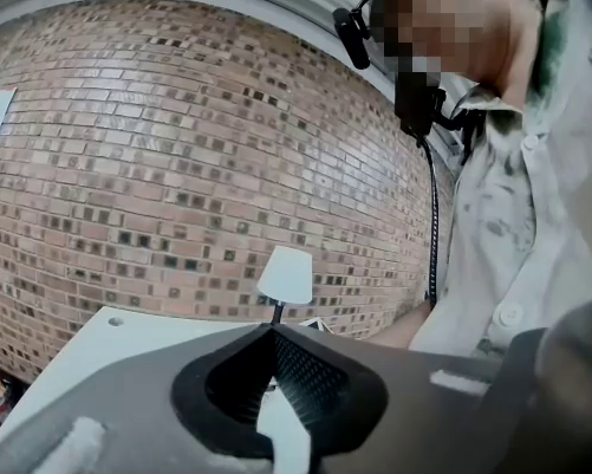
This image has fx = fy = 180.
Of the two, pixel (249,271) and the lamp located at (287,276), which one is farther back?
pixel (249,271)
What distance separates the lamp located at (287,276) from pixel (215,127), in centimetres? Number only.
63.2
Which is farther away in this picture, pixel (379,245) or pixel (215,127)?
pixel (379,245)
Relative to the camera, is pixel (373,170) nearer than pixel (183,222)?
No
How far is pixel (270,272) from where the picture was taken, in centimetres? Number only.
61.2
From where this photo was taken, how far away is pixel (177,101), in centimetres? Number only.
49.9
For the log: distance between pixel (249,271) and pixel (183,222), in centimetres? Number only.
32.0
